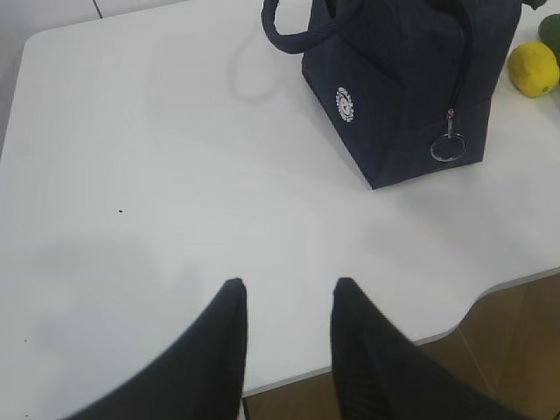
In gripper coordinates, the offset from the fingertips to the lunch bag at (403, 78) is 0.09 metres to the right, 0.04 metres up and 0.25 metres forward.
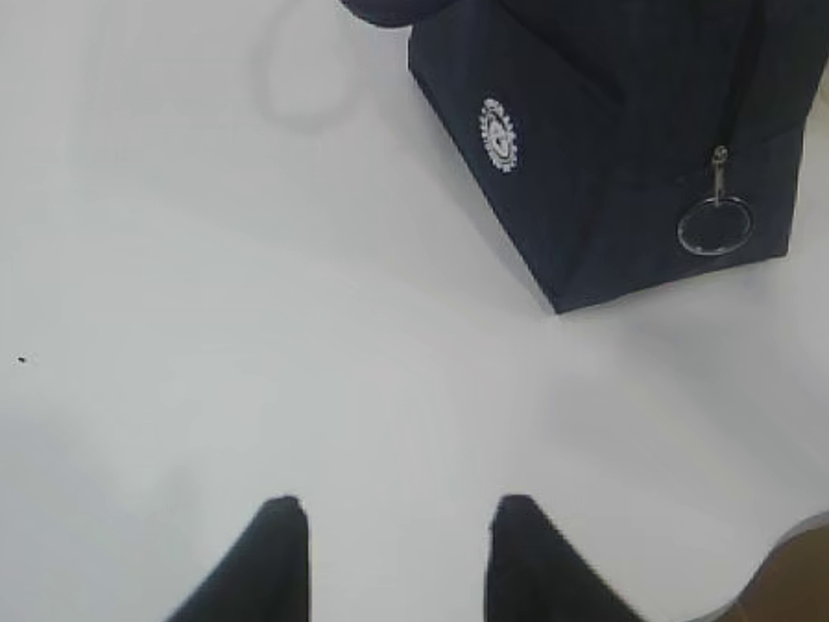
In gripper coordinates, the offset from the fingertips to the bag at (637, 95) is 0.09 metres to the right, 0.03 metres up and 0.25 metres forward.
